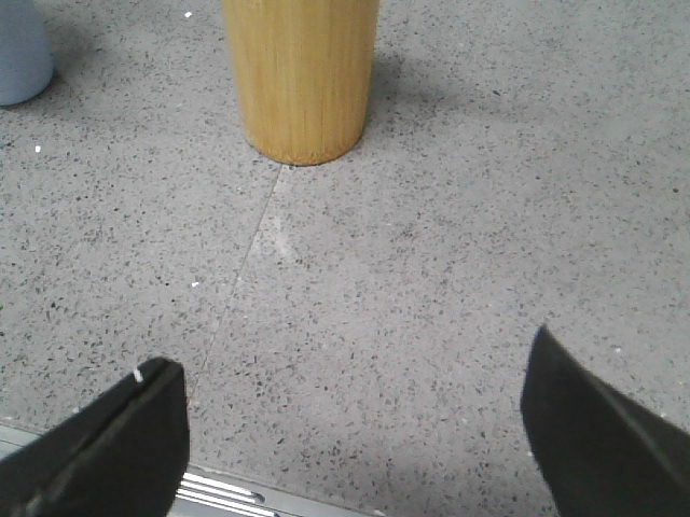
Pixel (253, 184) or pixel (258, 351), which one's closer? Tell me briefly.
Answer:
Going with pixel (258, 351).
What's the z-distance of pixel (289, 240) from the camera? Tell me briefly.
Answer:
About 29.8 cm from the camera.
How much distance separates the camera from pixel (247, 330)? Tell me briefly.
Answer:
Depth: 26.9 cm.
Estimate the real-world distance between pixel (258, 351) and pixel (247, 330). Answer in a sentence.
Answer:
I'd say 1.3 cm.
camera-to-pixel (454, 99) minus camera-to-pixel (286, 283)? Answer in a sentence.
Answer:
The gap is 7.8 cm.
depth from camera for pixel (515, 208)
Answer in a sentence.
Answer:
Pixel (515, 208) sits about 31.5 cm away.
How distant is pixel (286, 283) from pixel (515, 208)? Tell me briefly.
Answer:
Close to 14.3 cm.
